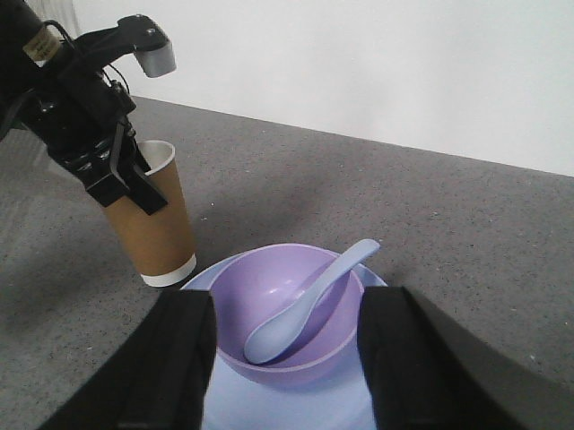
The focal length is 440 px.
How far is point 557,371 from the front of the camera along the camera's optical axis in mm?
355

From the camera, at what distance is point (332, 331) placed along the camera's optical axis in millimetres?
392

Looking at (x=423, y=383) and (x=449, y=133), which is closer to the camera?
(x=423, y=383)

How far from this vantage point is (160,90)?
92.3cm

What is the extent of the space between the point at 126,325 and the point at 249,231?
0.174 m

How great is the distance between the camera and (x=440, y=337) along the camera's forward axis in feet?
0.273

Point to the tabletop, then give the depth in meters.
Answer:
(448,233), 0.501 meters

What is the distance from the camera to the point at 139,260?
422 millimetres

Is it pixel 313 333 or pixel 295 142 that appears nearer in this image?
pixel 313 333

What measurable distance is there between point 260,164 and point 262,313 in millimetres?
300

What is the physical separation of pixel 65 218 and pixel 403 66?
1.659 ft

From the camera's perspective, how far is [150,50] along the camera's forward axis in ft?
1.001

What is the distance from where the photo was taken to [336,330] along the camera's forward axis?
390mm

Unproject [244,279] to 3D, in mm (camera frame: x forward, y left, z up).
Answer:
(416, 39, -74)

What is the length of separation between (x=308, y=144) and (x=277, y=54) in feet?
0.512

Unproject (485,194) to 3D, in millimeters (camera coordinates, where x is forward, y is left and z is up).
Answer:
(553, -248, 7)

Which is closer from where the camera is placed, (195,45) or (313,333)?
(313,333)

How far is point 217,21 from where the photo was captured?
29.60 inches
